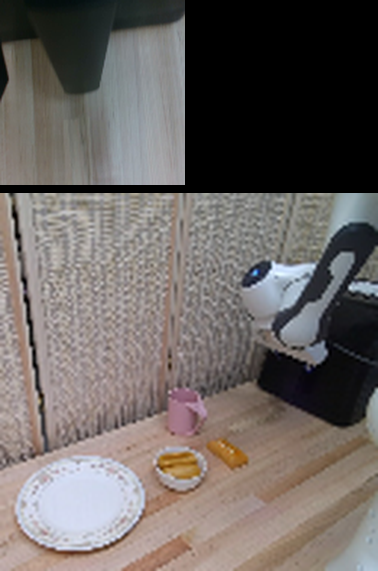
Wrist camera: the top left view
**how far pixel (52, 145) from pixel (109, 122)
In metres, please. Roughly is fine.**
Approximately 0.07 m

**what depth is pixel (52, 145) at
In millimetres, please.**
Approximately 202 mm

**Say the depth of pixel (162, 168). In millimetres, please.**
Approximately 199 mm

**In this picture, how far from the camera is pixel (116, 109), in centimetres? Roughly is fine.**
Approximately 20 cm

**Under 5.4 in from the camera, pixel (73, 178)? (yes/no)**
No

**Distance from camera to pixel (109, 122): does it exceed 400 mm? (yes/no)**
No

